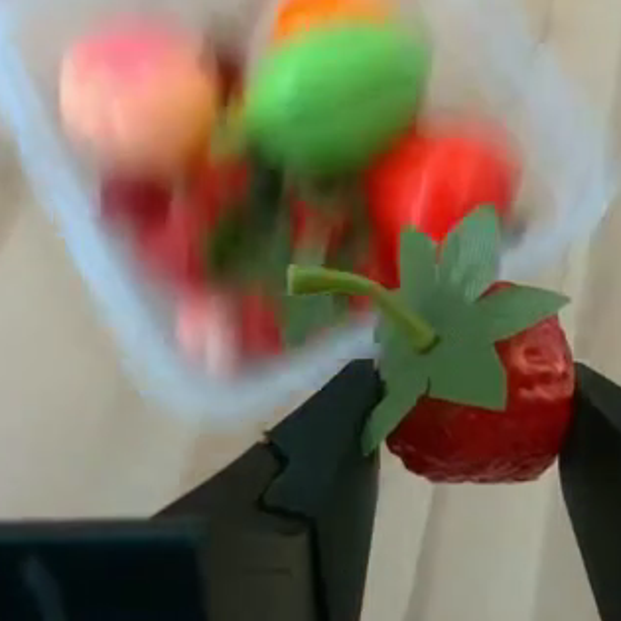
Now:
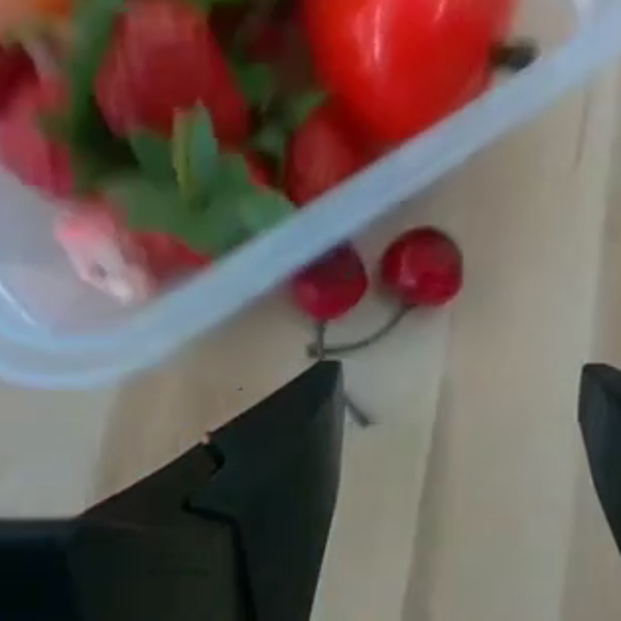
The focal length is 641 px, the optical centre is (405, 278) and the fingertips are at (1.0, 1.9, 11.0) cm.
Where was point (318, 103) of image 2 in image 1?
[371, 245]
